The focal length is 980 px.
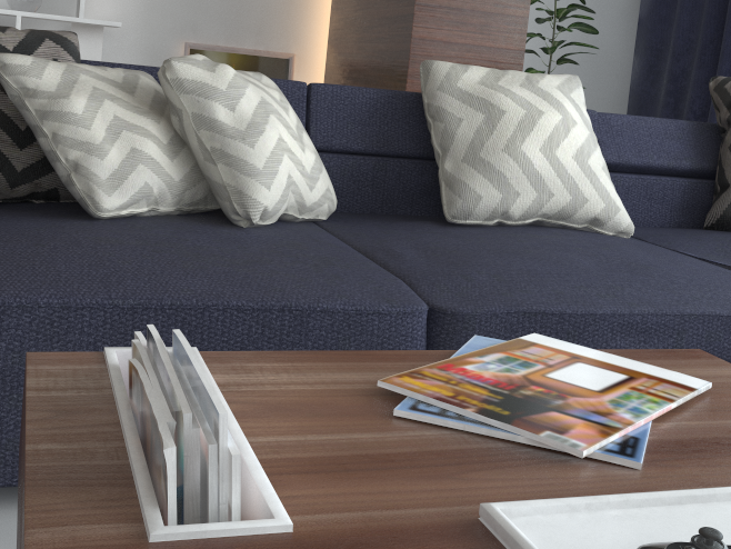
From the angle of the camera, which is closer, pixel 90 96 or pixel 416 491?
pixel 416 491

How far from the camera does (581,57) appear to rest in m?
4.78

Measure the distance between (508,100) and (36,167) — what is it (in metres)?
1.08

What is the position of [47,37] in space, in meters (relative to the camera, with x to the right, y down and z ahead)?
(-0.68, -0.50, 2.06)

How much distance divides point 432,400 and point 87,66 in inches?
53.3

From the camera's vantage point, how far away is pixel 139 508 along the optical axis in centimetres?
68

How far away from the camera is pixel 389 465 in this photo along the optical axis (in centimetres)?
79

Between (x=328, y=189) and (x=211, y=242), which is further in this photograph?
(x=328, y=189)

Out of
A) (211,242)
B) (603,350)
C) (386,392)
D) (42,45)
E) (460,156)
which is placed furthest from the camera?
(460,156)

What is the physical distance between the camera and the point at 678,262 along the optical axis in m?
2.06

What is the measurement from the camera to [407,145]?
7.98 ft

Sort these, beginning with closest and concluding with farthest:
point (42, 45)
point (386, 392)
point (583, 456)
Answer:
point (583, 456)
point (386, 392)
point (42, 45)

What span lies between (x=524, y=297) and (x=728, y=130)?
136 cm

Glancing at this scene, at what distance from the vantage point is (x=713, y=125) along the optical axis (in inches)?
111

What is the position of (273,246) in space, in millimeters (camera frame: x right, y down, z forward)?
(-168, -53, 1821)

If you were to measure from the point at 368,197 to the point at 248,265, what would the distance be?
2.73 feet

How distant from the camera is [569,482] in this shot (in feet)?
2.60

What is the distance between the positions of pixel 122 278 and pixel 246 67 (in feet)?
10.1

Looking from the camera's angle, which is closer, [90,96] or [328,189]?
[90,96]

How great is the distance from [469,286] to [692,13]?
10.8 feet

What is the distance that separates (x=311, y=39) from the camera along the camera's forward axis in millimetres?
4457

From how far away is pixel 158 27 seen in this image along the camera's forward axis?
423 centimetres

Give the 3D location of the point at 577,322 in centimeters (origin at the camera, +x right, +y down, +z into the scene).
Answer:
(35, 8, 163)
